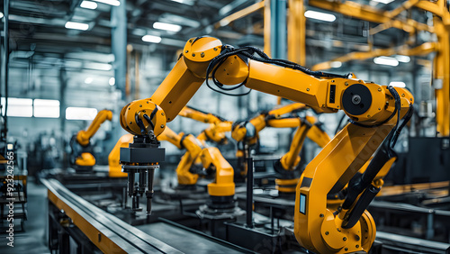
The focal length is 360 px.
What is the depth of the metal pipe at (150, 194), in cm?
211.7
